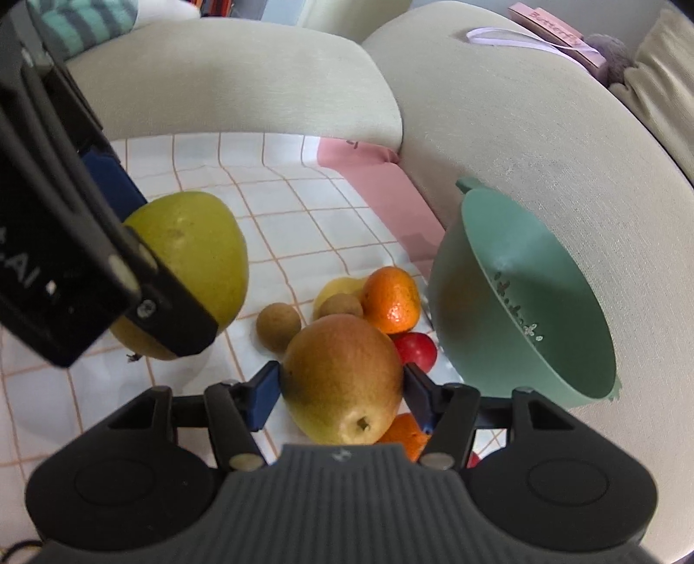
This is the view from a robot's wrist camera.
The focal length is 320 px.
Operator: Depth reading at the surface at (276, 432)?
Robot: 0.174 m
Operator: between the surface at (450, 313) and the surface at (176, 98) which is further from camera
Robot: the surface at (176, 98)
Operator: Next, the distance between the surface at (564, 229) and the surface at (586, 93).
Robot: 0.196 m
